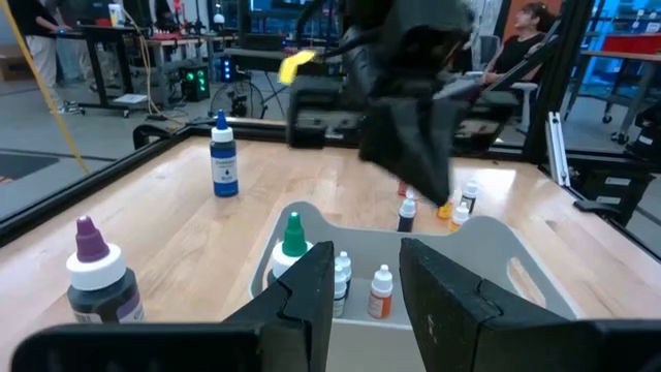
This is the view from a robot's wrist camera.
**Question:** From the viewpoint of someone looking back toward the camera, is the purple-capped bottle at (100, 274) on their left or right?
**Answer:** Right.

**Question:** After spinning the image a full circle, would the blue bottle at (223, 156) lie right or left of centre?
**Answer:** Left.

